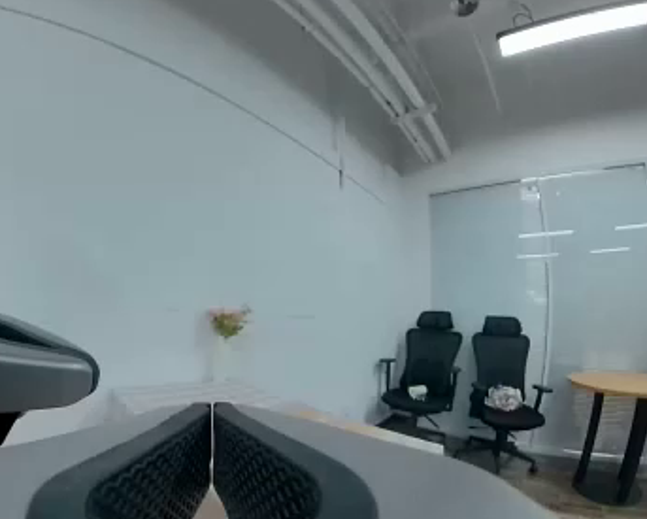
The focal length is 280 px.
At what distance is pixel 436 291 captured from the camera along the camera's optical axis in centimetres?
300.5

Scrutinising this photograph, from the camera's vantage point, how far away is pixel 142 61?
90.8 centimetres

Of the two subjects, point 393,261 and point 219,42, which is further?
point 393,261

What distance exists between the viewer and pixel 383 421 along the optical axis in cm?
278.0

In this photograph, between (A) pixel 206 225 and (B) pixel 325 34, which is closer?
(A) pixel 206 225

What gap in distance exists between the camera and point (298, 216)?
5.590 feet

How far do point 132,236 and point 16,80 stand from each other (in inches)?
29.46

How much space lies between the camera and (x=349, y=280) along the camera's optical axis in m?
2.168

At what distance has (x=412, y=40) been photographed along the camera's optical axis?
2348mm

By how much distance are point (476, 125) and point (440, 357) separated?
91.27 inches

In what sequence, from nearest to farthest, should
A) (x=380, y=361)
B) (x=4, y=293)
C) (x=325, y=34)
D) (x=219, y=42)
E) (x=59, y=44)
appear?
(x=4, y=293) → (x=59, y=44) → (x=219, y=42) → (x=325, y=34) → (x=380, y=361)

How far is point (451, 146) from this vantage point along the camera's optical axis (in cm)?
304.7

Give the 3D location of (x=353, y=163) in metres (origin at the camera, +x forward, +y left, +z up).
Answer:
(2.333, -0.265, 0.770)

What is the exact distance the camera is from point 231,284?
1.265 meters

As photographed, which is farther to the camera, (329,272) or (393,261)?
(393,261)

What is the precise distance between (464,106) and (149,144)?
322.5cm

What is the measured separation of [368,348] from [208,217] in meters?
1.806

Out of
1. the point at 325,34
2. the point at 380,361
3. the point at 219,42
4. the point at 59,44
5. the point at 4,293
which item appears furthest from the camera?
the point at 380,361

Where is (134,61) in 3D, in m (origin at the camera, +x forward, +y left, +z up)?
(0.878, 0.728, 0.866)

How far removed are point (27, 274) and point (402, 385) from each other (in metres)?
2.965

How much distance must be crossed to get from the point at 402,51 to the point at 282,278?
7.123ft

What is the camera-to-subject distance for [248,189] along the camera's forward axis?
137.8 cm

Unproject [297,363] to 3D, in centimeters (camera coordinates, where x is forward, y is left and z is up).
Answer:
(165.4, 13.5, -61.3)
